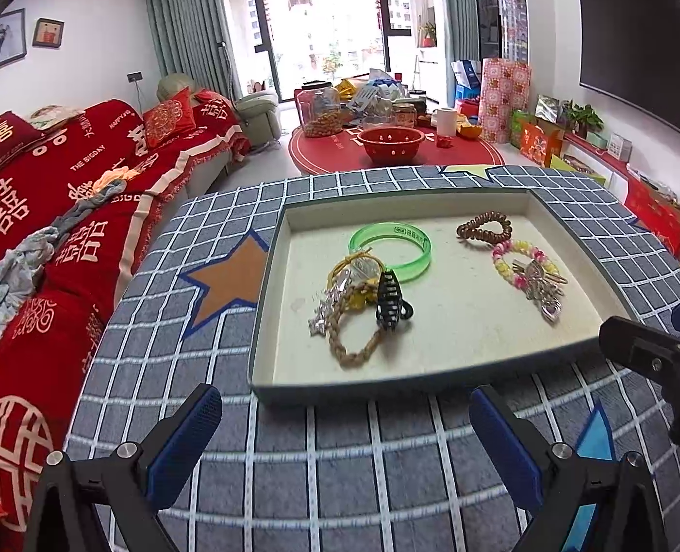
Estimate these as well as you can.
Need depth of the red round table at (329, 152) from the camera. Give it in centimetres. -> About 89.9 cm.
Need depth of the shallow grey-rimmed tray at (269, 309) from the camera. Give it in centimetres. -> About 22.2 cm.
Need depth of point (194, 213) from the camera. Give it in centimetres. -> About 41.9 cm.
Need depth of point (413, 462) from the camera. Give it in centimetres. -> About 14.4 cm.
Need depth of the orange star at (230, 280) from the camera. Give it in centimetres. -> About 28.6 cm.
Need depth of point (473, 83) from the camera. Give it in centimetres. -> About 231.9 cm.
Which object, point (140, 259) or point (580, 244), has more distance to the camera? -> Point (140, 259), I'd say.
